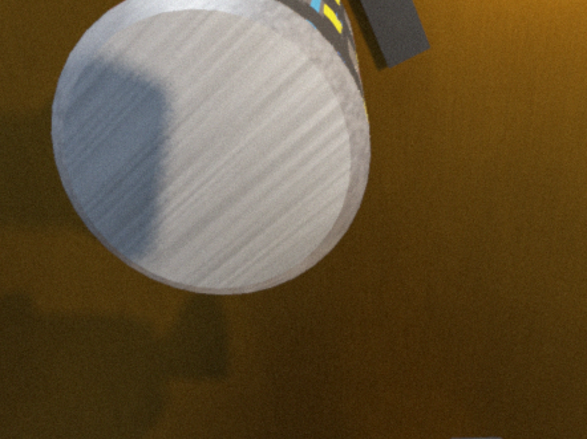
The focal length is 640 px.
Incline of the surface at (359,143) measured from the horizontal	45°
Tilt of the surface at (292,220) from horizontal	0°
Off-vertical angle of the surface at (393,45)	90°
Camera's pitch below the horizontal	66°
